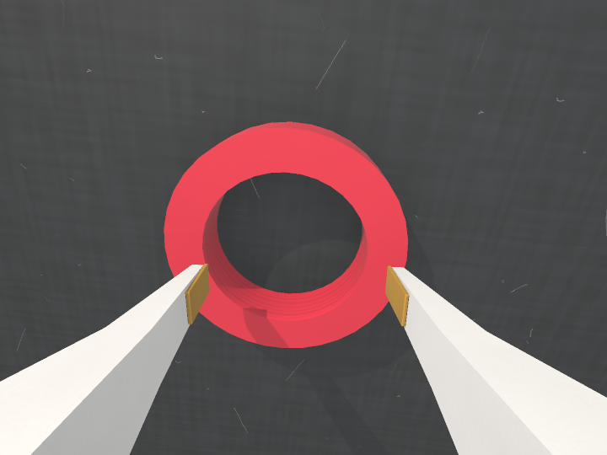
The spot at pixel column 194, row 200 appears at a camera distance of 0.149 m.
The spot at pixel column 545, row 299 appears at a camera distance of 0.187 m.
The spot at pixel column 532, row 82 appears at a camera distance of 0.146 m.
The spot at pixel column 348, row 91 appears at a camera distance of 0.150 m.
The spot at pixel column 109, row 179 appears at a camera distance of 0.172 m.
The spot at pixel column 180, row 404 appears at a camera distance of 0.233 m.
